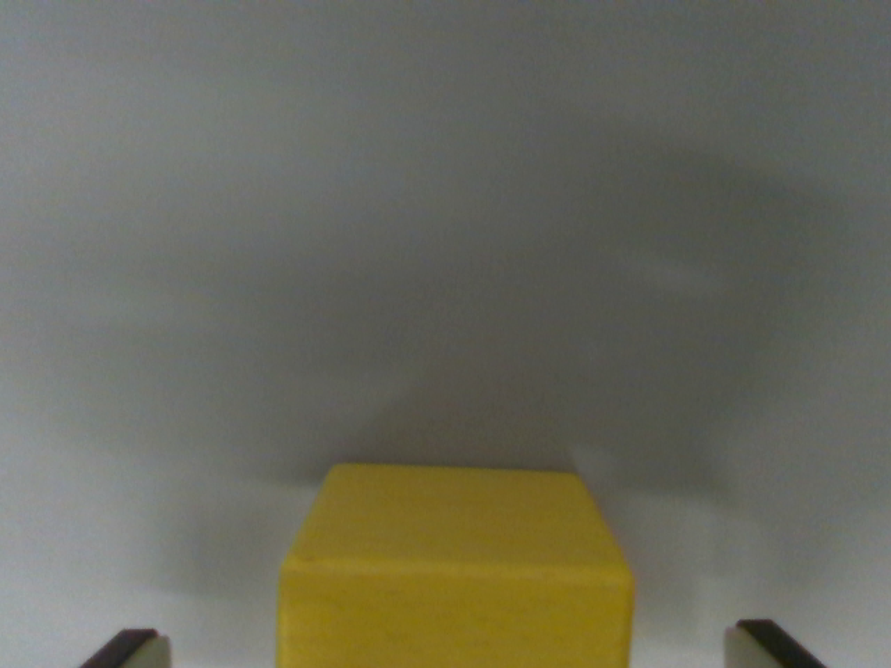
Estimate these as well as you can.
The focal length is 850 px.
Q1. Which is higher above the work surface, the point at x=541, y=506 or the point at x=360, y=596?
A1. the point at x=360, y=596

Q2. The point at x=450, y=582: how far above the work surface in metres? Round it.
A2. roughly 0.04 m

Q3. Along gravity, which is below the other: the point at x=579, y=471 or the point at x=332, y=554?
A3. the point at x=579, y=471

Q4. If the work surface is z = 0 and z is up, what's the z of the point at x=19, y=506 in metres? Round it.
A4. roughly 0.00 m

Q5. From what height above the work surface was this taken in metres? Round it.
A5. roughly 0.14 m

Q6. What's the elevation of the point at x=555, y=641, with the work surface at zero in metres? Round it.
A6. roughly 0.04 m

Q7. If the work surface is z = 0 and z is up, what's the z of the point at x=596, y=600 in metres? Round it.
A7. roughly 0.04 m

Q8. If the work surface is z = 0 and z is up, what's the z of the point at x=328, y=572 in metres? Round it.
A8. roughly 0.04 m

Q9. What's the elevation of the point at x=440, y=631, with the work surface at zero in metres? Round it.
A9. roughly 0.04 m

